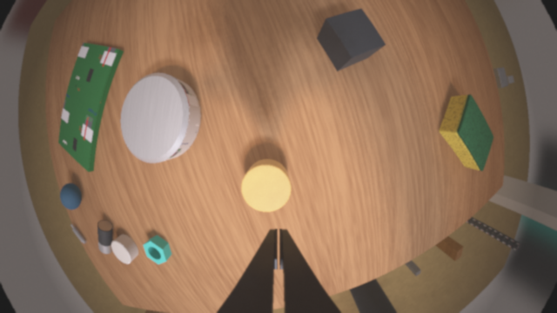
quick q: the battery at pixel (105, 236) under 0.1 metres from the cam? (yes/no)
No
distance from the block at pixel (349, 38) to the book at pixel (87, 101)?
Roughly 0.323 metres in a straight line.
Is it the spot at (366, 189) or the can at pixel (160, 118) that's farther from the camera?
The spot at (366, 189) is deeper.
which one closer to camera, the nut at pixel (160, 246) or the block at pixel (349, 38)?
The block, by the look of it.
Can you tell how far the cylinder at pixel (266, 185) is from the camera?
Maybe 0.155 metres.
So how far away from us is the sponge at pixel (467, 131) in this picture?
Roughly 0.143 metres.
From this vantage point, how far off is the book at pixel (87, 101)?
About 0.158 metres from the camera.
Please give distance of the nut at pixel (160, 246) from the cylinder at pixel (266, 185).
About 0.160 metres.
